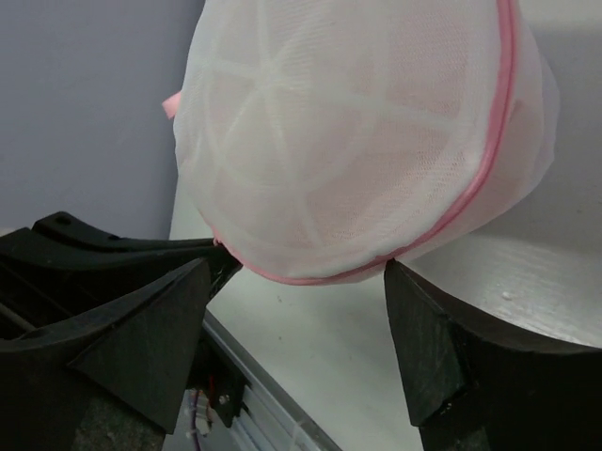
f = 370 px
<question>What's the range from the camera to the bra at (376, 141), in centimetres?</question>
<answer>12.0 centimetres</answer>
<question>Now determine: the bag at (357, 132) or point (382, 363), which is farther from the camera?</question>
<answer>point (382, 363)</answer>
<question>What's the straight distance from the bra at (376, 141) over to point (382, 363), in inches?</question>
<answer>8.3 inches</answer>
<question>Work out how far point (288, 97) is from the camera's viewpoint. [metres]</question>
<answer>0.135 metres</answer>
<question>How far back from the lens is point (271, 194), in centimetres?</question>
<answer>14.7 centimetres</answer>
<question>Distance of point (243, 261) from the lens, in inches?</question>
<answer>6.6 inches</answer>
